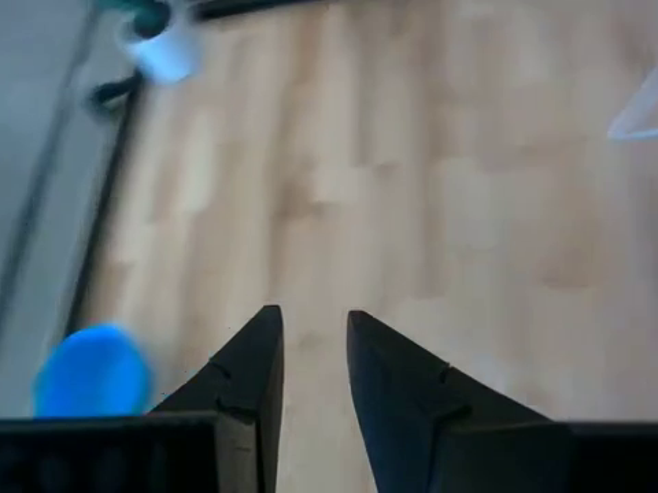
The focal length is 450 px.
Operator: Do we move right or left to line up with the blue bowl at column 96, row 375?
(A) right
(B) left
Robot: (B) left
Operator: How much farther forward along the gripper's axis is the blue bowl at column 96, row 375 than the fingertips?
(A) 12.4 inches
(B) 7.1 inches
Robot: (A) 12.4 inches
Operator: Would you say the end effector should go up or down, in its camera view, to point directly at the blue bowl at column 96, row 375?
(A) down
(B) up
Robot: (A) down
